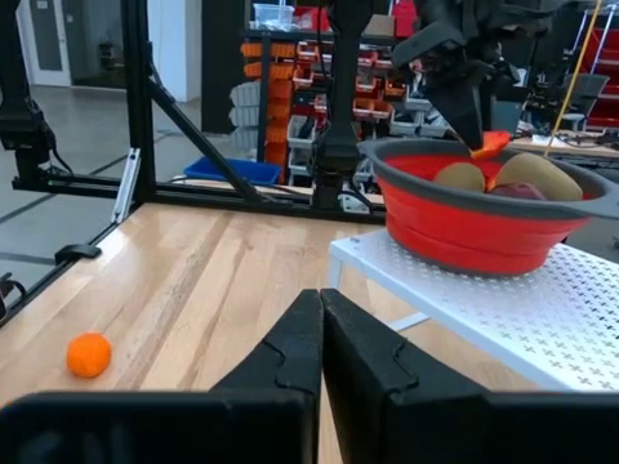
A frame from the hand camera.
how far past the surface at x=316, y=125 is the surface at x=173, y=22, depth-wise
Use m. The gap is 2.582 metres.
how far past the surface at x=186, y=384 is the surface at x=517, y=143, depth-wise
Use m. The gap is 1.832 metres.
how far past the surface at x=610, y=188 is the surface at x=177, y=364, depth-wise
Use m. The gap is 0.072 metres.
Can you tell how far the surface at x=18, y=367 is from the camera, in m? About 0.382 metres from the camera.
